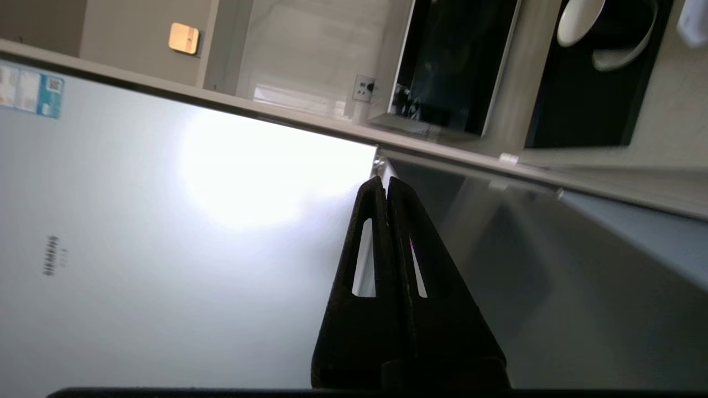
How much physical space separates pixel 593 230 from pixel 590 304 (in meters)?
0.167

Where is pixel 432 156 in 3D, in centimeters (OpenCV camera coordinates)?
(15.4, -8.6, 70.4)

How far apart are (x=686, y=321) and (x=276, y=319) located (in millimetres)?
931

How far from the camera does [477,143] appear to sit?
0.987m

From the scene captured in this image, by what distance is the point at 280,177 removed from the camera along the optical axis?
2.165ft

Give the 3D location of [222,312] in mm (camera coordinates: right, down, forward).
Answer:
(-243, 207, 663)

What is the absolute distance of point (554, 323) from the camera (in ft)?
2.493

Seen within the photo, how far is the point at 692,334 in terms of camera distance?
82.5 cm

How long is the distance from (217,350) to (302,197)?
0.329m

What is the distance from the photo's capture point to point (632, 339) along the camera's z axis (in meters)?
0.809

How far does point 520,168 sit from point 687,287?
508 mm

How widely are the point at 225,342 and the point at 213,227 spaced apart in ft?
0.715

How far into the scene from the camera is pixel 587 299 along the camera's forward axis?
2.538ft

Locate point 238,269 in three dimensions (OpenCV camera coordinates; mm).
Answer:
(-213, 128, 660)

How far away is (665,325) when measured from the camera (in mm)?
817

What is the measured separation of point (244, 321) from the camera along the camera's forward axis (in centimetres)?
66.0

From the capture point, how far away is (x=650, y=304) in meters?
0.806

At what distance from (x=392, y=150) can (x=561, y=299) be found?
19.30 inches
